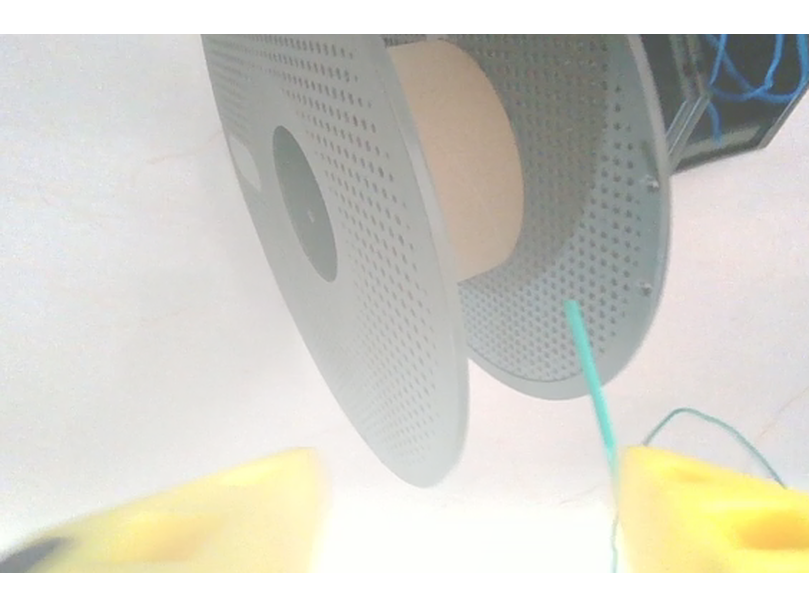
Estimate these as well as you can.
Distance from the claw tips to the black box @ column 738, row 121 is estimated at 36 cm.
